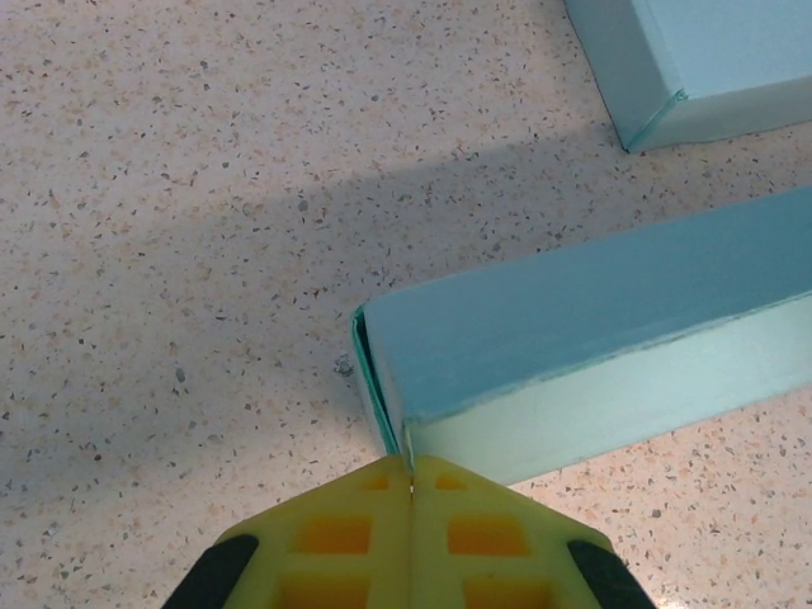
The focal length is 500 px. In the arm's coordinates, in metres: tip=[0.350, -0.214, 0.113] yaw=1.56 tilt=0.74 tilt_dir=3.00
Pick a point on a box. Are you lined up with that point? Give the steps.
Box: at (689, 70)
Going straight down, the gripper lands at: (382, 459)
Gap right in the picture ≈ 0.119 m
Gap up in the picture ≈ 0.151 m
Picture right, in the arm's axes = (cos(yaw), sin(yaw)) = (cos(1.56), sin(1.56)) = (0.011, 1.000)
Picture up, in the arm's axes = (-sin(yaw), cos(yaw)) = (-1.000, 0.011)
Move = gap right × picture right + gap up × picture up = 0.119 × (0.011, 1.000) + 0.151 × (-1.000, 0.011) = (-0.150, 0.121) m
New position = tip + move = (0.350, -0.214) + (-0.150, 0.121) = (0.200, -0.093) m
Distance to move = √((-0.150)² + 0.121²) = 0.193 m
Lined up (within 0.02 m)? 0.193 ≥ 0.02, so no
